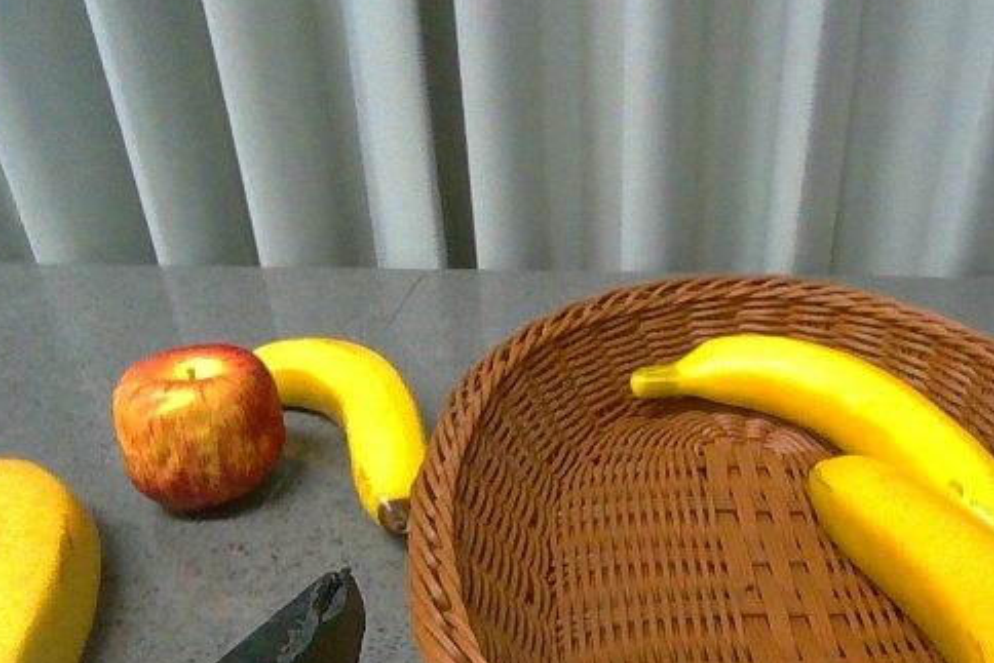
(1) If I rotate the picture 270 degrees clockwise, is the gripper below or above the apple?
Solution: above
(2) If the banana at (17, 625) and the apple traded places, would the banana then be on the right or left of the apple in the photo?
Solution: right
(3) Which direction, left or right, do you sweep the banana to get it farther from the gripper, as the camera sees it?
Solution: left
